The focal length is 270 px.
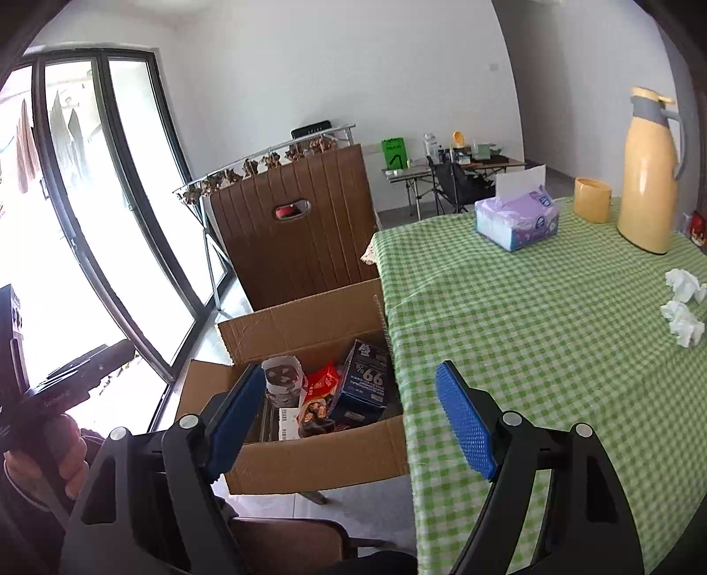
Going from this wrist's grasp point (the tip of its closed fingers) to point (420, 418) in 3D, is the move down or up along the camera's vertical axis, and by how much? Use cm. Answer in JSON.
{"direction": "down", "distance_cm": 7.4}

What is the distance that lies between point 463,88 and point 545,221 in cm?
228.5

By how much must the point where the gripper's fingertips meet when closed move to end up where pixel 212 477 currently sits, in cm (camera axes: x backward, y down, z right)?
(7.3, 1.6, -4.0)

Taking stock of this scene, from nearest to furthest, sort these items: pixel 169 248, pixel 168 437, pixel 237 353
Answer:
pixel 168 437, pixel 237 353, pixel 169 248

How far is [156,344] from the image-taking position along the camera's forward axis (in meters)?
1.337

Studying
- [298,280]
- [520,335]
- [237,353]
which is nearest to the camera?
[520,335]

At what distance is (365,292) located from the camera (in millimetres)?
421

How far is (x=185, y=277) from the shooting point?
170.6cm

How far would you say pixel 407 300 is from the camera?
343 millimetres

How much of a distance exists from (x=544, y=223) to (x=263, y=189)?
0.603 metres

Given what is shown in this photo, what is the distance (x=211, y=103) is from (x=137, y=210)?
1.230 meters

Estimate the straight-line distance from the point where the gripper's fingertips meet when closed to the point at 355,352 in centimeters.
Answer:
28.1

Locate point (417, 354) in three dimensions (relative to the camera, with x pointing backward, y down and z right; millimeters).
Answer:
(-275, 65, 69)

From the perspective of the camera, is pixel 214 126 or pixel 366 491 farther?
pixel 214 126

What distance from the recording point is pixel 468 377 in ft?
0.773

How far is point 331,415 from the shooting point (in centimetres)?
34.4

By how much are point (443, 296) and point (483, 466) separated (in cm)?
29.0

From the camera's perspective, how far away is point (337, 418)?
0.343 m

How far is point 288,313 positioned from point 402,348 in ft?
0.700

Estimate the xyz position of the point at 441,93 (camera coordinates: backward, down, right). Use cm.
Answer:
(-179.7, -171.6, 77.8)

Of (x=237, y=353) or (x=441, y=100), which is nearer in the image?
(x=237, y=353)

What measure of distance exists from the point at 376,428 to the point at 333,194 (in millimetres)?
498

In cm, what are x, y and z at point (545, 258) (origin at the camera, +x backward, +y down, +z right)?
(-34.0, -5.2, 29.8)

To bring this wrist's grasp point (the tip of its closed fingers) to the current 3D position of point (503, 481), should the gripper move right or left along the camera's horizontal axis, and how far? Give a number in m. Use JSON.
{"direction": "right", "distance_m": 0.036}

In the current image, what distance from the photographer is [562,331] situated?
235 mm

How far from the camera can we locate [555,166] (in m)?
2.608

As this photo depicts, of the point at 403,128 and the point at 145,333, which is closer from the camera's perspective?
the point at 145,333
